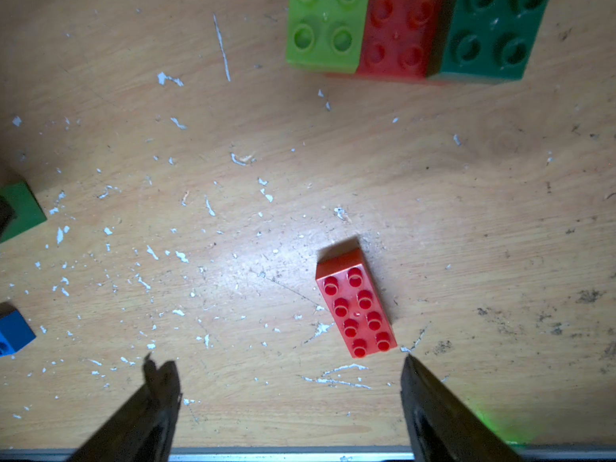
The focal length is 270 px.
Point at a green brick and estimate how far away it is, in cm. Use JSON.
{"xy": [328, 9], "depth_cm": 10.6}
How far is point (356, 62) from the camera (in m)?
0.109
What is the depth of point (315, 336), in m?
0.205
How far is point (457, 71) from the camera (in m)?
0.105
